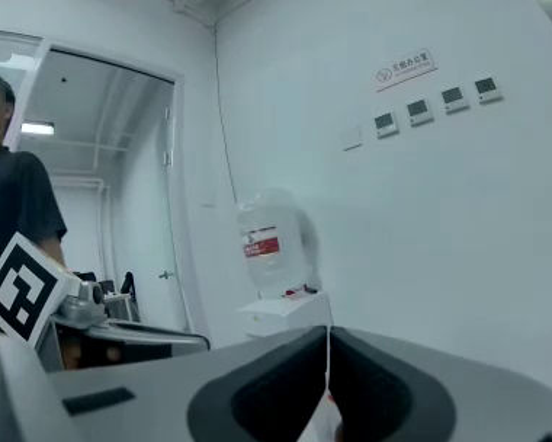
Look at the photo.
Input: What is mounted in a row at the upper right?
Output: Four small wall control panels
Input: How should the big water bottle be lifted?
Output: Upright, with a firm two-sided grip
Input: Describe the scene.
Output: A white-walled room has a water dispenser with a large clear bottle near an open doorway. A person in a dark short-sleeved top stands at the left, near a black-and-white square marker. Dark gripper fingers show at the bottom, and a sign and several control panels are on the wall.
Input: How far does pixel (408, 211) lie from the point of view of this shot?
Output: 69.7 centimetres
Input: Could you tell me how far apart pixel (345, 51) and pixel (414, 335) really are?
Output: 128.6 centimetres
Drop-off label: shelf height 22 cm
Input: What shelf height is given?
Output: 22 cm
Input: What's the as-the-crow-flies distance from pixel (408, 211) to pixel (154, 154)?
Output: 178.0 centimetres
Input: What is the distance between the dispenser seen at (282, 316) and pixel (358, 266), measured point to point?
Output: 36.1 centimetres
